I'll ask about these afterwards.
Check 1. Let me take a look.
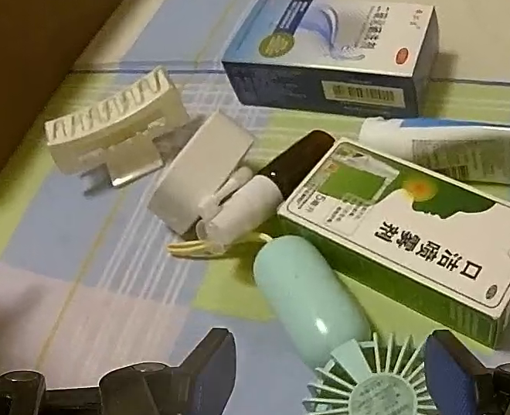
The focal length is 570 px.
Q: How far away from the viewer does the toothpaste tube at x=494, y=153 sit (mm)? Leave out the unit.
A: 266
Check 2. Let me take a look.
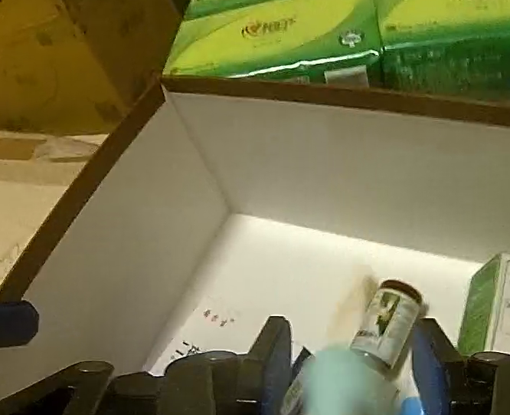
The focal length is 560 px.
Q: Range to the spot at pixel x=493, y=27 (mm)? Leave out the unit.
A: 278
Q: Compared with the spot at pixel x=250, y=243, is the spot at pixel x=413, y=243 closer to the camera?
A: Yep.
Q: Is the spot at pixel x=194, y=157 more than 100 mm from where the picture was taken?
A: Yep.
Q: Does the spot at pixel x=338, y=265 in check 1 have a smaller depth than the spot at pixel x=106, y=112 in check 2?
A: Yep.
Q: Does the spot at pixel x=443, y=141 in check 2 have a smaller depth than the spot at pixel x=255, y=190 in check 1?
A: Yep.
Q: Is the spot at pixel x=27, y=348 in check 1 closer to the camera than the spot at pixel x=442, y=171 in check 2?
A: Nope.
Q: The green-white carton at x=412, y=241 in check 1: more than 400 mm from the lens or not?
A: Nope.
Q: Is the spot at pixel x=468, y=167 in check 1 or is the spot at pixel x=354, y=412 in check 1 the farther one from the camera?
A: spot at pixel x=468, y=167 in check 1
